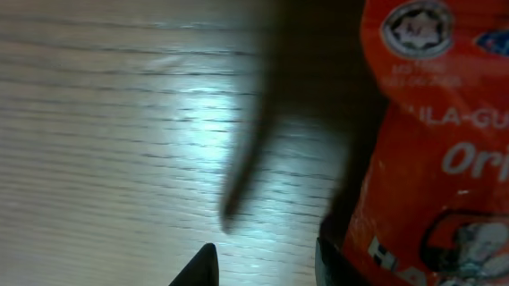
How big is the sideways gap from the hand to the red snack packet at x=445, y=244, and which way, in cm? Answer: I'd say 4.1 cm right.
